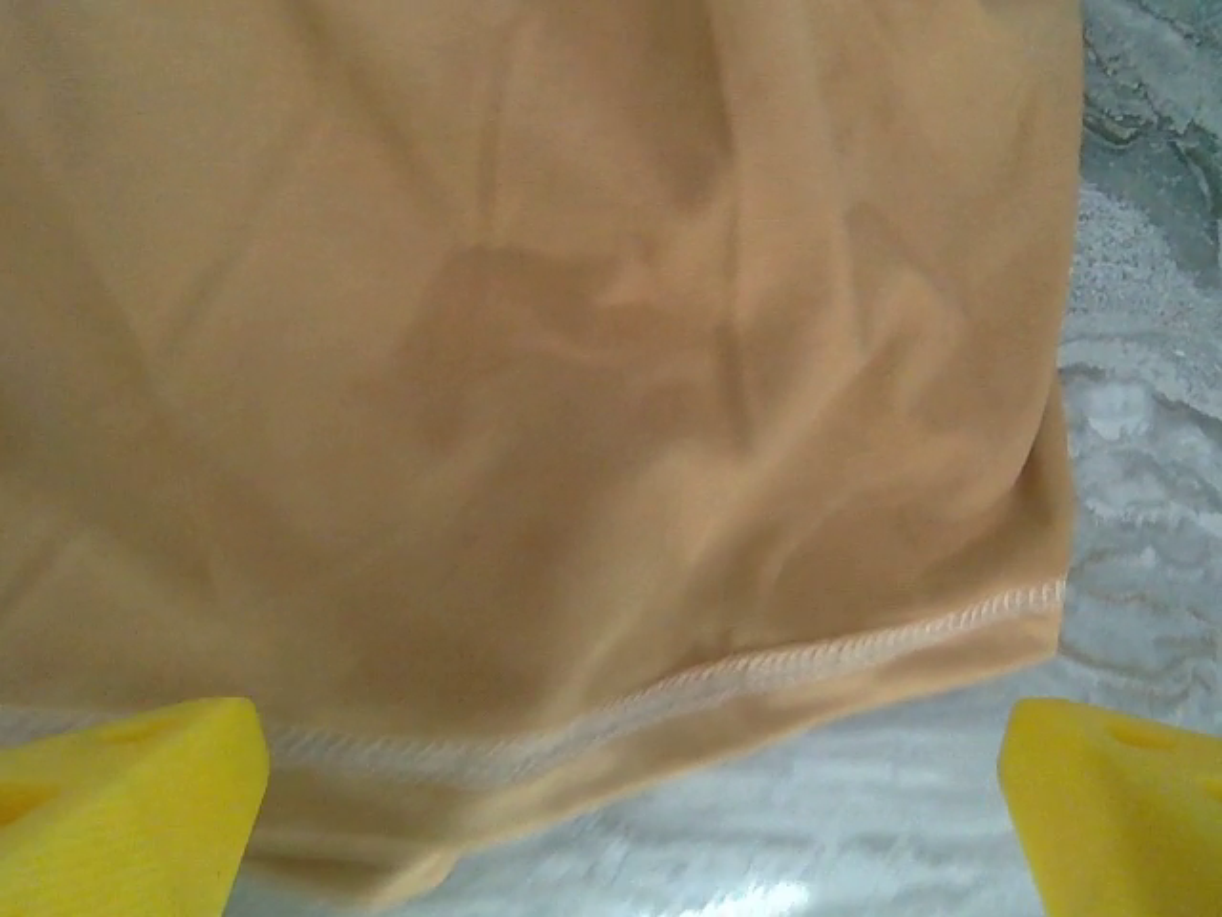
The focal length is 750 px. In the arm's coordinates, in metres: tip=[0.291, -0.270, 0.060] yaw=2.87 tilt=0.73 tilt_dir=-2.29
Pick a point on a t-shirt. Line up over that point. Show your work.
T-shirt: pixel (537, 344)
Spot straight below the gripper: (546, 703)
Error right in the picture ≈ -0.003 m
Error up in the picture ≈ 0.064 m
Picture right, in the arm's axes = (cos(yaw), sin(yaw)) = (cos(2.87), sin(2.87)) = (-0.963, 0.268)
Picture up, in the arm's axes = (-sin(yaw), cos(yaw)) = (-0.268, -0.963)
Move = error right × picture right + error up × picture up = -0.003 × (-0.963, 0.268) + 0.064 × (-0.268, -0.963) = (-0.014, -0.062) m
New position = tip + move = (0.291, -0.270) + (-0.014, -0.062) = (0.277, -0.332) m
Length of the move = √((-0.014)² + (-0.062)²) = 0.064 m
Lined up to begin with (within 0.02 m)? 0.064 ≥ 0.02, so no
